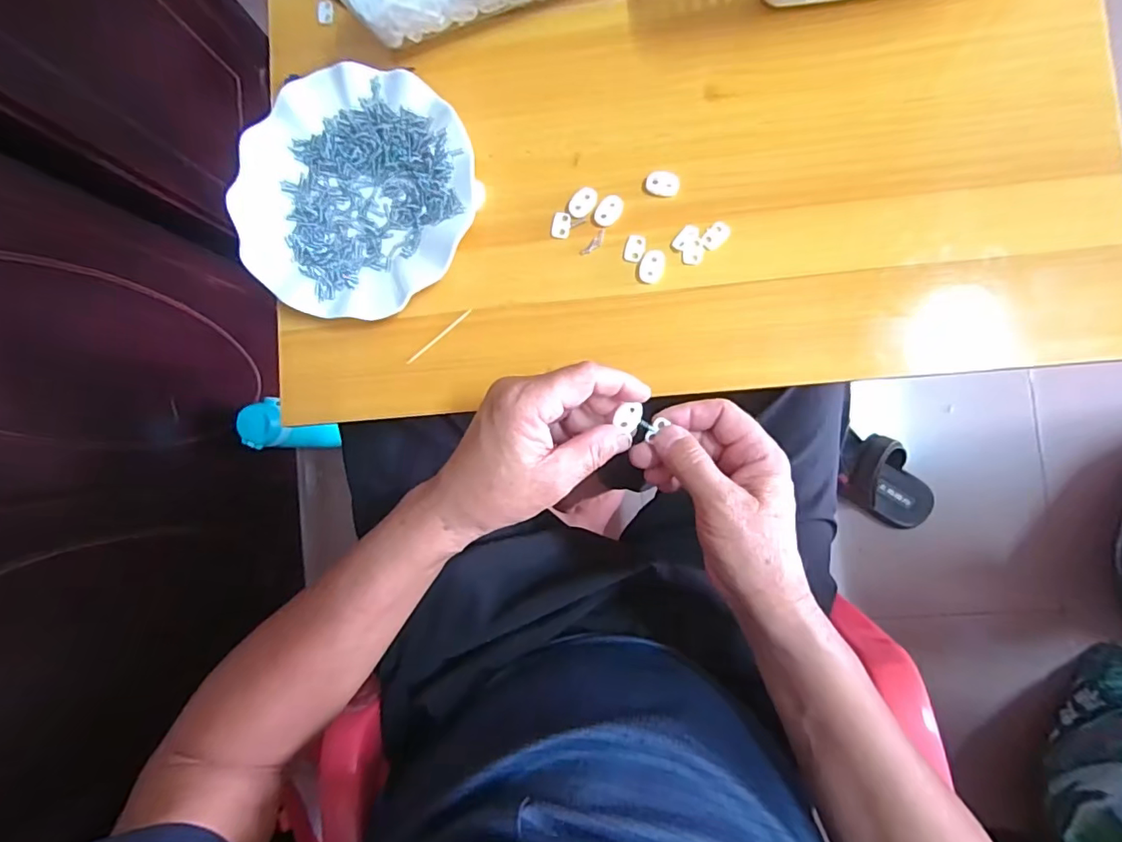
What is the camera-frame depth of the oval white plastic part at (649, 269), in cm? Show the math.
Edge pixels: (651, 249), (651, 284)
Real size across the view ≈ 2.5 cm
Size in the image = 284 − 249 = 35 px
Focal length ≈ 530 px
Depth = focal length × real size ÷ size in the image = 530 × 2.5 ÷ 35 = 37.9 cm
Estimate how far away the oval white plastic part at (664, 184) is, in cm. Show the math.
Edge pixels: (643, 183), (680, 183)
Real size across the view ≈ 2.6 cm
Size in the image = 680 − 643 = 37 px
Depth = focal length × real size ÷ size in the image = 530 × 2.6 ÷ 37 = 37.2 cm
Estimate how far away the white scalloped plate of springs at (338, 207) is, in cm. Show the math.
Edge pixels: (353, 61), (354, 320)
Real size across the view ≈ 19.5 cm
Size in the image = √((354 − 353)² + (320 − 61)²) = 259 px
Depth = focal length × real size ÷ size in the image = 530 × 19.5 ÷ 259 = 39.9 cm
